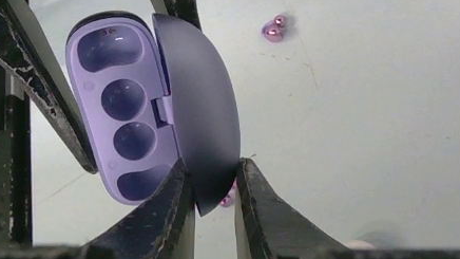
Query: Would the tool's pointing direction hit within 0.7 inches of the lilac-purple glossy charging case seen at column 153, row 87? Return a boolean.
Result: false
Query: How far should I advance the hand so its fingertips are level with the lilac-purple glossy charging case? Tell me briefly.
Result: 0.4 inches.
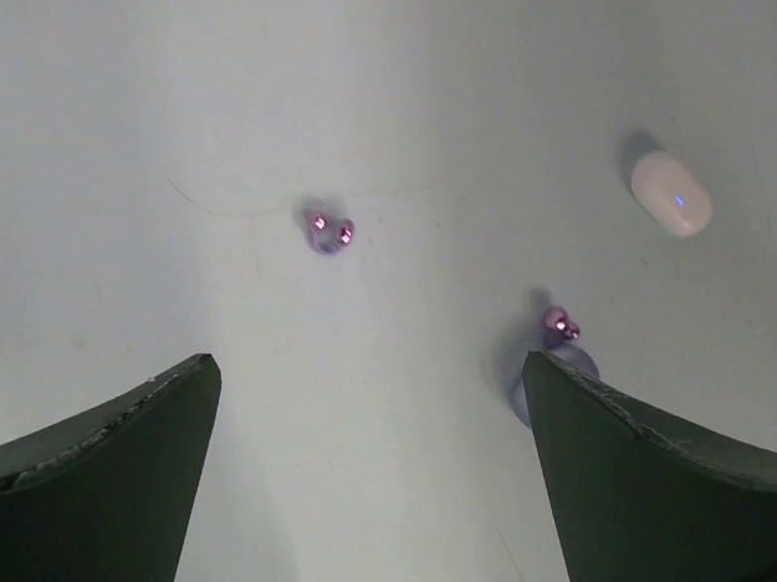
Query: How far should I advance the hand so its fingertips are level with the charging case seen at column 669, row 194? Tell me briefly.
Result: 8.2 inches.
